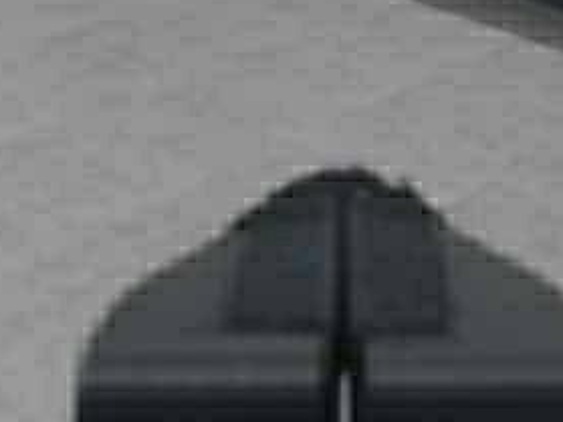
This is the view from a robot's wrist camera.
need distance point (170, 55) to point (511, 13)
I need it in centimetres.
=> 102.9 centimetres
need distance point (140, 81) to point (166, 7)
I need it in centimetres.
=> 48.3 centimetres
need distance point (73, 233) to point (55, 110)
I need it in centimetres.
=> 52.4 centimetres
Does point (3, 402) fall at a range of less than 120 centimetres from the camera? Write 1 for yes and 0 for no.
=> 0
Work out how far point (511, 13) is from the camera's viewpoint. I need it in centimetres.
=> 360.5 centimetres
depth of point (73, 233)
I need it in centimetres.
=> 236.5 centimetres
